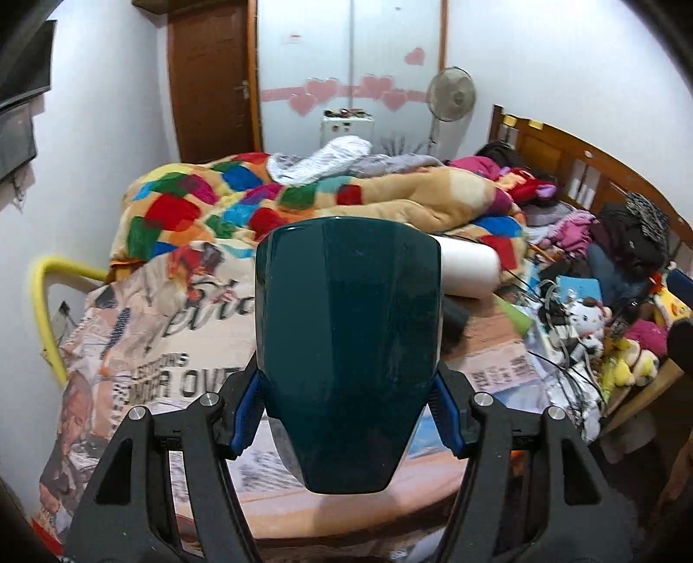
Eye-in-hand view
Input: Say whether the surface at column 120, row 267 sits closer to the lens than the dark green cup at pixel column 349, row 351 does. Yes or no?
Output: No
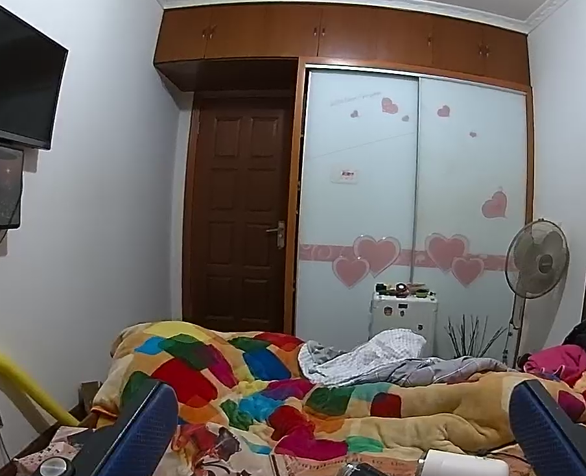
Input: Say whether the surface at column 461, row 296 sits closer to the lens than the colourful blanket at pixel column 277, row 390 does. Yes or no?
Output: No
